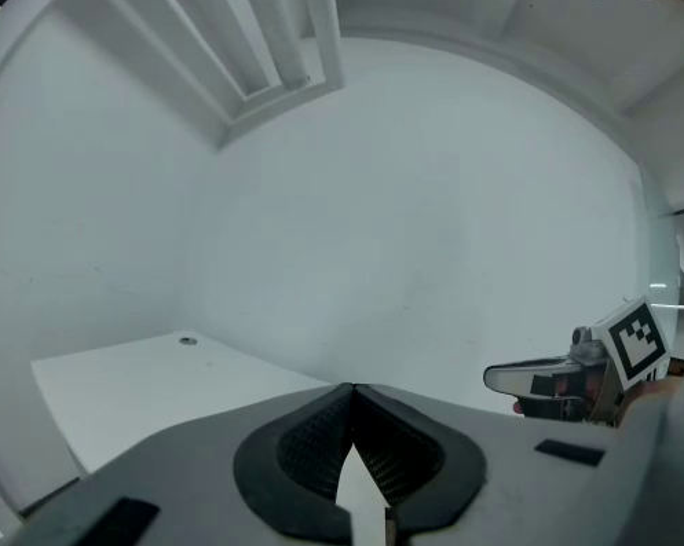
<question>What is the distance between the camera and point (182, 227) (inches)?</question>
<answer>Point (182, 227) sits about 32.1 inches away.</answer>
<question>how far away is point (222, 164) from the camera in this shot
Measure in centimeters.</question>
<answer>The depth is 87.4 centimeters.</answer>
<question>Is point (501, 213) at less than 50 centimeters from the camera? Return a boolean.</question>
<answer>False</answer>
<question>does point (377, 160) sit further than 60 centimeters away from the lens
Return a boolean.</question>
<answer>True</answer>
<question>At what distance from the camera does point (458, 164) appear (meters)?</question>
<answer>0.728 meters.</answer>
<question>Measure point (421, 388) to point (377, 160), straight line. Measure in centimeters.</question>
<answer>About 91.1 centimeters apart.</answer>
